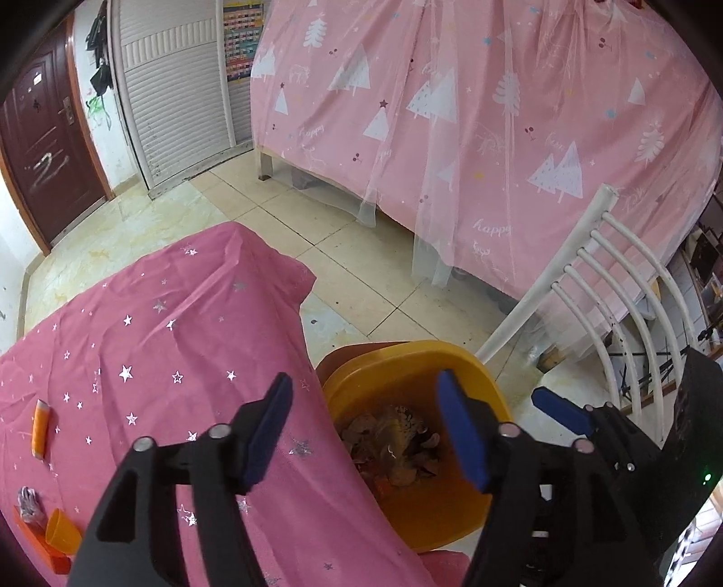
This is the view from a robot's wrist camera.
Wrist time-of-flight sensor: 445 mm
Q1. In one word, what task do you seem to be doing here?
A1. Tidying

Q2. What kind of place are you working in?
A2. A room in a home

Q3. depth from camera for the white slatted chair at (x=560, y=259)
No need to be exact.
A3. Roughly 33 cm.

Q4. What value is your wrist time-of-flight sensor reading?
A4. 445 mm

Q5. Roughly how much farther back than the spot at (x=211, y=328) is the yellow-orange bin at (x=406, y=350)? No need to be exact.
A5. Roughly 13 cm.

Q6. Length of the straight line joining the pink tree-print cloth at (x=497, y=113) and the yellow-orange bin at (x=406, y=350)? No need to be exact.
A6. Roughly 86 cm.

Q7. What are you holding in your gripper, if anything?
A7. Nothing, it's empty

